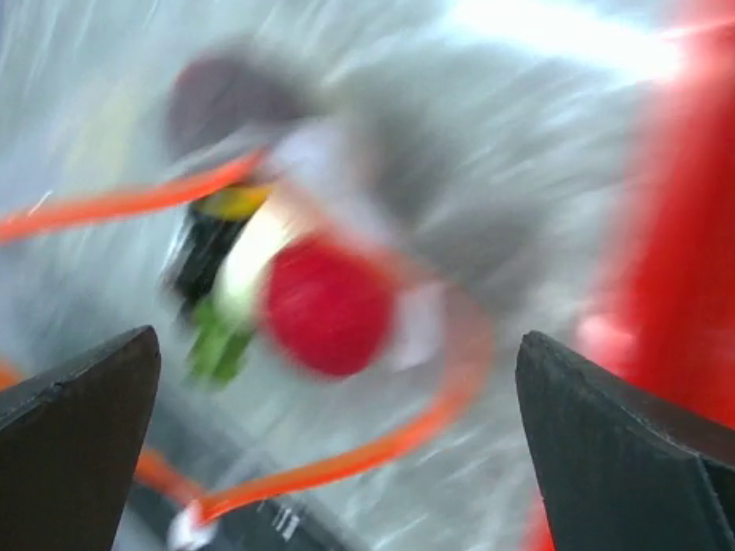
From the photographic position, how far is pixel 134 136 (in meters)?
0.476

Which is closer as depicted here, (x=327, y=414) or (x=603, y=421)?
(x=603, y=421)

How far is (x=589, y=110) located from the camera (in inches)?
11.24

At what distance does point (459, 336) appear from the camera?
33.9cm

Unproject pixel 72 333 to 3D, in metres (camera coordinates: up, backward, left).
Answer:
(-0.053, -0.560, 0.267)

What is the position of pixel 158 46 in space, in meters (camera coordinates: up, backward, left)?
(0.165, -0.446, 0.151)

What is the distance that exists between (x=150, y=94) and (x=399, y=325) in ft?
0.938

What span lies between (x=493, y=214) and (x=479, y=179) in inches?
0.77

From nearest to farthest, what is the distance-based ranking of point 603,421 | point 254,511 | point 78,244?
point 603,421 → point 254,511 → point 78,244

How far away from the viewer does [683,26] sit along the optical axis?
260 mm

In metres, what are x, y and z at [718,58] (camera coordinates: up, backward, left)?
(0.069, -0.197, -0.111)

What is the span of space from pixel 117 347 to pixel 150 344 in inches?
0.69

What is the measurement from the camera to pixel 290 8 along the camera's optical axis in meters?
0.374

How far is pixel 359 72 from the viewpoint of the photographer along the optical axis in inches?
13.87

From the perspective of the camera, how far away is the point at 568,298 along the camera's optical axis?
302 millimetres

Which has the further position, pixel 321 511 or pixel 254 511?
pixel 254 511

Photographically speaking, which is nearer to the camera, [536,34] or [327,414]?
[536,34]

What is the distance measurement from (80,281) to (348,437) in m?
0.302

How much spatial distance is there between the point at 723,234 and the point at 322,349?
7.03 inches

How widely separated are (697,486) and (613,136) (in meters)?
0.239

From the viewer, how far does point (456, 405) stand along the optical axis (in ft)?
1.134

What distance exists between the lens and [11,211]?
602 millimetres

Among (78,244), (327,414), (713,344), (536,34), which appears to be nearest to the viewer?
(713,344)
